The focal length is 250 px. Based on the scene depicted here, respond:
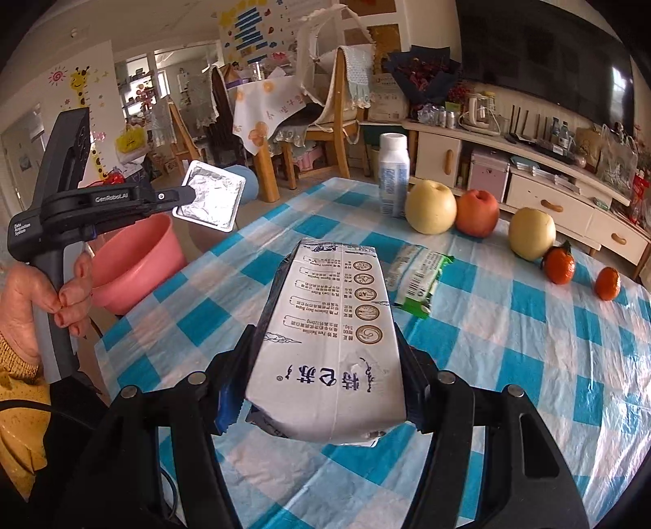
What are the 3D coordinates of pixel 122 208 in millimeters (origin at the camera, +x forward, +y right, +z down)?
(130, -139, -40)

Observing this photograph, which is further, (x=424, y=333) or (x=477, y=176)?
(x=477, y=176)

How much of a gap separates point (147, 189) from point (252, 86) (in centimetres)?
130.6

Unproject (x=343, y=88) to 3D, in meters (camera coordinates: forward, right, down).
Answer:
(1.048, 0.111, -0.910)

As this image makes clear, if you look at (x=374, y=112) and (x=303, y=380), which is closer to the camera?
(x=303, y=380)

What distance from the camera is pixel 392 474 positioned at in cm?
13.1

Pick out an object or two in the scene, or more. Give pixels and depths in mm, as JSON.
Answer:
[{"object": "foil lid", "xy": [210, 195], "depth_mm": 219}, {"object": "milk carton", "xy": [330, 338], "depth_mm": 95}]

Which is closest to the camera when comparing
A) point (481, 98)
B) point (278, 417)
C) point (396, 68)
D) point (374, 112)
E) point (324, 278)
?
point (278, 417)

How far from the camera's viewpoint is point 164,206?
0.182 metres

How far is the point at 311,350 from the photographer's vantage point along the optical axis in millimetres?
91

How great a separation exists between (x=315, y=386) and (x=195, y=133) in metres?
2.003

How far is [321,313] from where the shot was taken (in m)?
0.104

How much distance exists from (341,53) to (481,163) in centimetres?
89.1

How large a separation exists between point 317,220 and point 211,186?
0.214 meters

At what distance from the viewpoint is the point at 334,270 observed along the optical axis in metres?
0.126

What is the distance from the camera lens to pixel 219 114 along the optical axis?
117.9 centimetres

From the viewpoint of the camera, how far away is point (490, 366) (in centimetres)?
18.3

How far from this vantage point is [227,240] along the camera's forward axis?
15.27 inches
